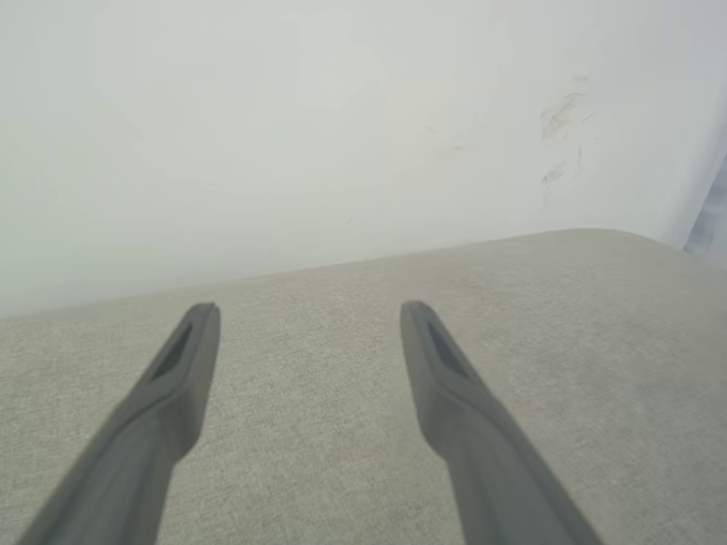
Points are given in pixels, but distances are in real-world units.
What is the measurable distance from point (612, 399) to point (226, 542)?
0.238 metres

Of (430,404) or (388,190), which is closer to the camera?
(430,404)

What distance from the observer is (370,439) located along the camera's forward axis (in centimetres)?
24.1

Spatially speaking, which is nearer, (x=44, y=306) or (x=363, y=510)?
(x=363, y=510)

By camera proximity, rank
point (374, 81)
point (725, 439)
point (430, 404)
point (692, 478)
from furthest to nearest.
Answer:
point (374, 81), point (725, 439), point (692, 478), point (430, 404)

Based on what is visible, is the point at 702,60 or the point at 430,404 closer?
the point at 430,404

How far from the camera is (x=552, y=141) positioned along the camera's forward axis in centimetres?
73.6

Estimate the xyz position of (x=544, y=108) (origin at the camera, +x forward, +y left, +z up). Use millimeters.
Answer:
(702, -266, 243)

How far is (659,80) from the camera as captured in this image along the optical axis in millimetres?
775

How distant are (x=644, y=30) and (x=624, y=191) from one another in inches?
10.63

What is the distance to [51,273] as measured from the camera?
463 mm

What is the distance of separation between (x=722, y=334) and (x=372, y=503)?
333 mm

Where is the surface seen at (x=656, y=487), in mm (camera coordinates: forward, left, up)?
(236, -147, -108)

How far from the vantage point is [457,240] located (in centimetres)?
73.3

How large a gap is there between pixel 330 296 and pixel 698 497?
0.849 ft

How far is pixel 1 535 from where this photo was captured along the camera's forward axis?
17.3 centimetres

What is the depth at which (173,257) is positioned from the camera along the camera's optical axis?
1.714ft

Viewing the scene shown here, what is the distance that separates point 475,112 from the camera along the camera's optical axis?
649mm

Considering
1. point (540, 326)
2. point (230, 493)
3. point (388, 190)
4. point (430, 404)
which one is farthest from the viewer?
point (388, 190)

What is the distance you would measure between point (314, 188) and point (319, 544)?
448 millimetres

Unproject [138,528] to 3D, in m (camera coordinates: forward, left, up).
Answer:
(0.062, 0.032, -0.037)

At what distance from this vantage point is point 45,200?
0.434m

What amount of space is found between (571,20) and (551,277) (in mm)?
426
